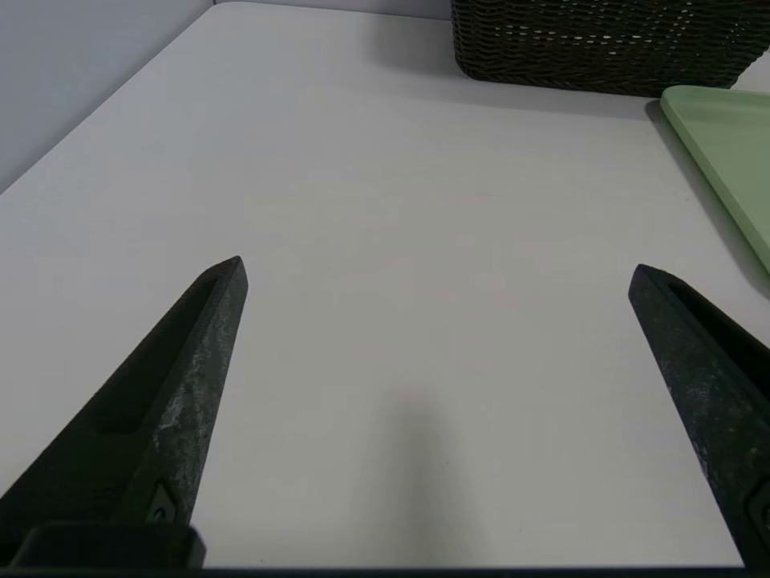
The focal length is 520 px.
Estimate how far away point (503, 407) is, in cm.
20.7
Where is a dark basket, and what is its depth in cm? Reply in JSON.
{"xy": [627, 46], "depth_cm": 40.4}
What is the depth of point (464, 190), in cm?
31.9
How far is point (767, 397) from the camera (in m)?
0.083
